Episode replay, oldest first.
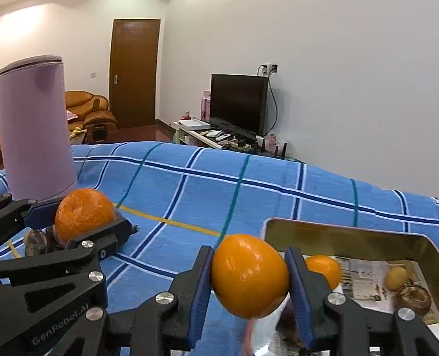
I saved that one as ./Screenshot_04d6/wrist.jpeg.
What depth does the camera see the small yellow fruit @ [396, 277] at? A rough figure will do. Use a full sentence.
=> The small yellow fruit @ [396, 277] sits 0.2 meters from the camera.
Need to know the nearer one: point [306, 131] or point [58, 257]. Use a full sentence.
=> When point [306, 131] and point [58, 257] are compared by distance to the camera, the closer is point [58, 257].
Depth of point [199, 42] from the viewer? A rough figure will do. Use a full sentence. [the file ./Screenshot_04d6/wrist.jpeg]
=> Seen from the camera, point [199, 42] lies at a depth of 2.6 meters.
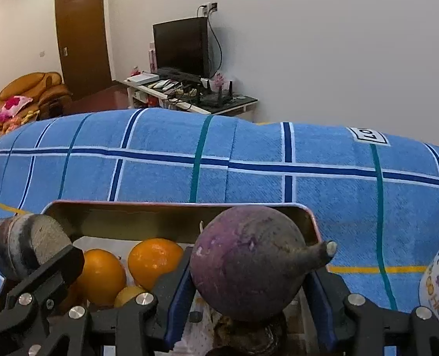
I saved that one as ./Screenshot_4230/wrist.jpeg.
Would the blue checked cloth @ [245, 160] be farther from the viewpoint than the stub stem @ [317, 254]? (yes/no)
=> Yes.
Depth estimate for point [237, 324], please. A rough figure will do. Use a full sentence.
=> Point [237, 324] appears at a camera distance of 0.1 meters.
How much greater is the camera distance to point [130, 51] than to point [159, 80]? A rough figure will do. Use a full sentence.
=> In this image, point [130, 51] is behind point [159, 80] by roughly 0.9 meters.
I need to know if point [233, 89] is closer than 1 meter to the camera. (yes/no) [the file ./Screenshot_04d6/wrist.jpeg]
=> No.
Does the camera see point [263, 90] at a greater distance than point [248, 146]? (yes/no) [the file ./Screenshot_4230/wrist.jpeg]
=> Yes.
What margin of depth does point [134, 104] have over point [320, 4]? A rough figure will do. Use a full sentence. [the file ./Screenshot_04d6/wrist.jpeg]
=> The depth of point [134, 104] exceeds that of point [320, 4] by 3.0 meters.
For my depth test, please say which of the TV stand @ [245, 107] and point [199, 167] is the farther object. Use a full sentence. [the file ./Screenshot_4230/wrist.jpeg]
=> Measured from the camera, the farther of the TV stand @ [245, 107] and point [199, 167] is the TV stand @ [245, 107].
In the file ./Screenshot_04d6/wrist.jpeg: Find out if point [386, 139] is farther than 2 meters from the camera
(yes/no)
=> No.
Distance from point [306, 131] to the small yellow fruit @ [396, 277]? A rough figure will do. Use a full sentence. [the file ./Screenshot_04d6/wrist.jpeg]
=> The small yellow fruit @ [396, 277] and point [306, 131] sit about 1.4 meters from each other.
